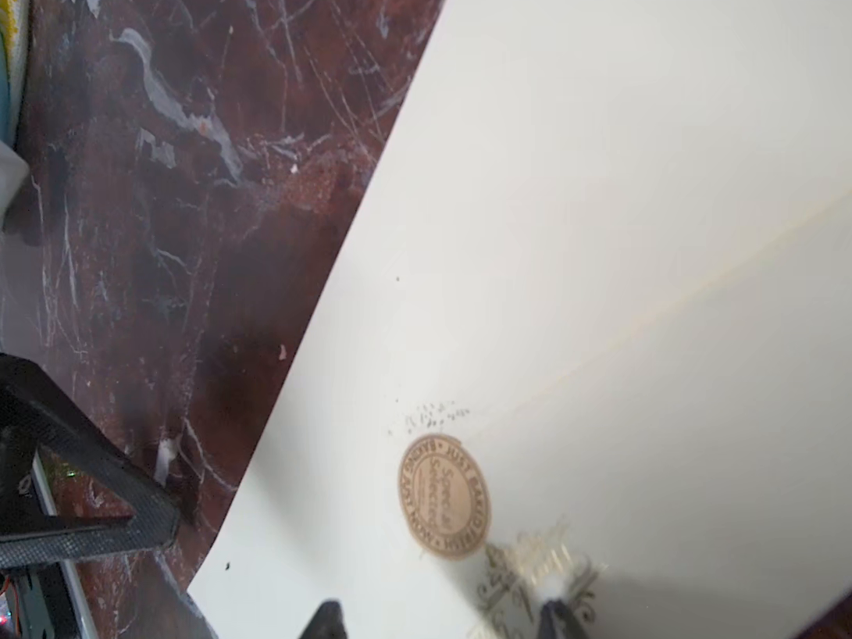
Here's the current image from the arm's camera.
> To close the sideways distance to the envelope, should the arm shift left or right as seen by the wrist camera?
right
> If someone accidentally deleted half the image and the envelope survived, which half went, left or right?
left
